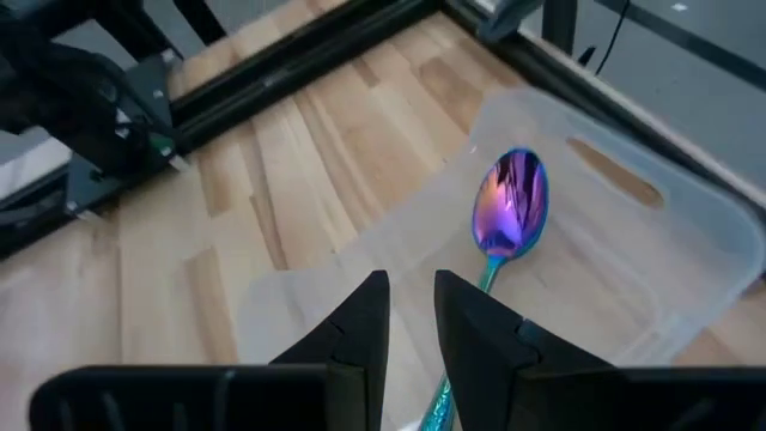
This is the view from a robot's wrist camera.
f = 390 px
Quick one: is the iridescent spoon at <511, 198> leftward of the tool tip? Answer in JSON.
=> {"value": false}
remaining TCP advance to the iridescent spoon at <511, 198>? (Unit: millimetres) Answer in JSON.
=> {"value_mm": 110}
